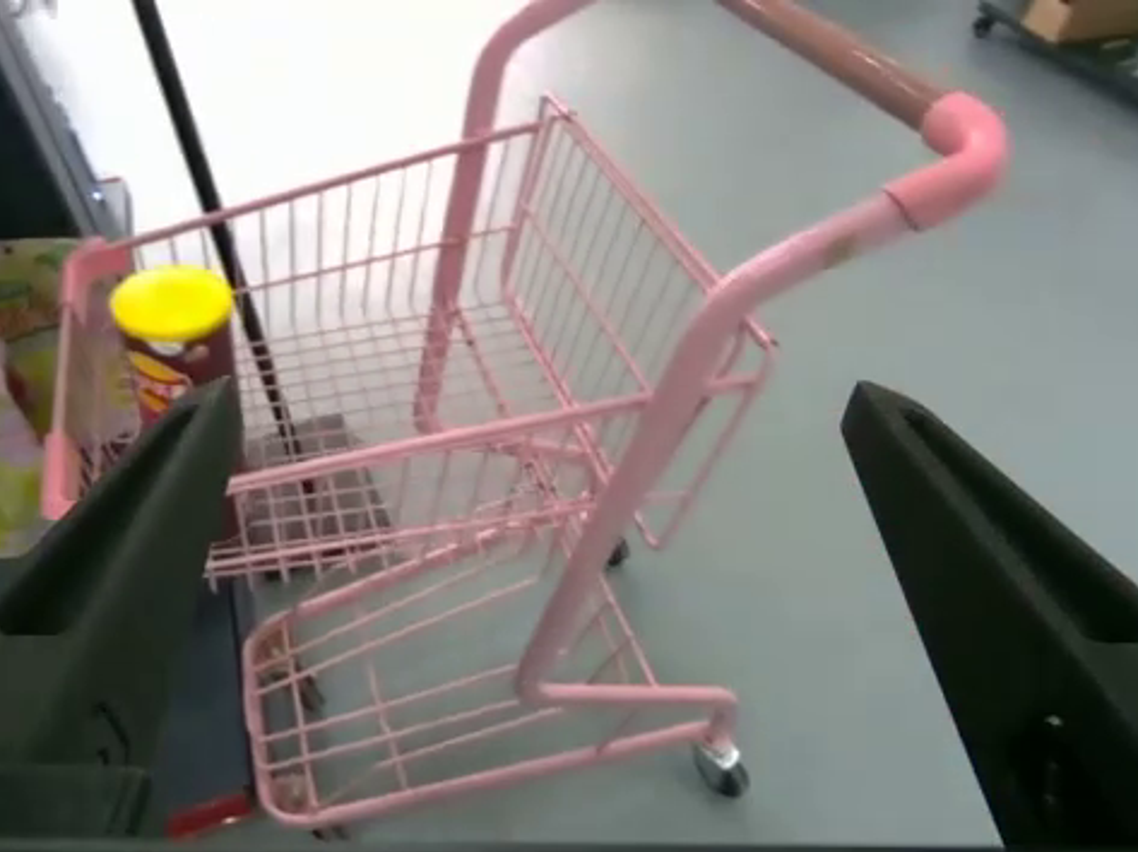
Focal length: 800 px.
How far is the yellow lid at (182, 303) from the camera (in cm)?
45.6
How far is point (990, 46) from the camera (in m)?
2.50
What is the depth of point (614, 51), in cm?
256.3
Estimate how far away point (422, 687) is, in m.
1.13
